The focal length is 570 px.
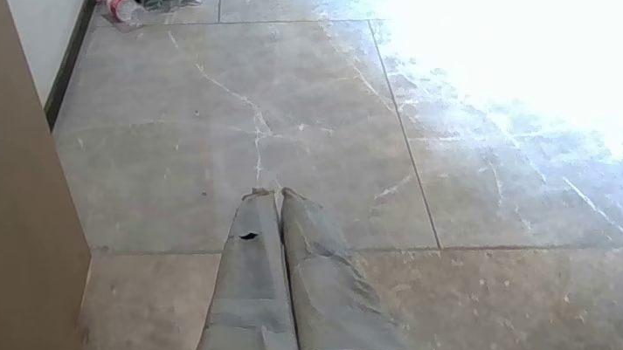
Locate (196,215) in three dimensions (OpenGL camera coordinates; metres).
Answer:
(-0.219, -0.076, -1.054)

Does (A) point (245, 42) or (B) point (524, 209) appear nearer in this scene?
(B) point (524, 209)

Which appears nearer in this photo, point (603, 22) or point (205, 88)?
point (205, 88)

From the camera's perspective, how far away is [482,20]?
1685 millimetres

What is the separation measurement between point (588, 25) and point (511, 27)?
204mm

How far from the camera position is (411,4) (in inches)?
68.11

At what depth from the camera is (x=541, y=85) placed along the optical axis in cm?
145.2

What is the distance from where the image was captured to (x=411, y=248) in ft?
3.389

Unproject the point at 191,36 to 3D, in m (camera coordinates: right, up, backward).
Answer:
(-0.325, 0.369, -1.541)

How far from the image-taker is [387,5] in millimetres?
1724

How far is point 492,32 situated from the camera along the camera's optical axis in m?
1.637

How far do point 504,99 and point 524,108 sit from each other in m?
0.049

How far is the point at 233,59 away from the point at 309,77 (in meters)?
0.204

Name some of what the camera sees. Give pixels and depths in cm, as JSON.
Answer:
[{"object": "small bottle", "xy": [121, 4], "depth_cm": 155.1}]

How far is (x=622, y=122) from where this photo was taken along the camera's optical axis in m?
1.361

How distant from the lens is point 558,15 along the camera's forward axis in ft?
5.671

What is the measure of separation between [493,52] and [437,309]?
2.779 feet

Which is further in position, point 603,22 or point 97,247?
point 603,22
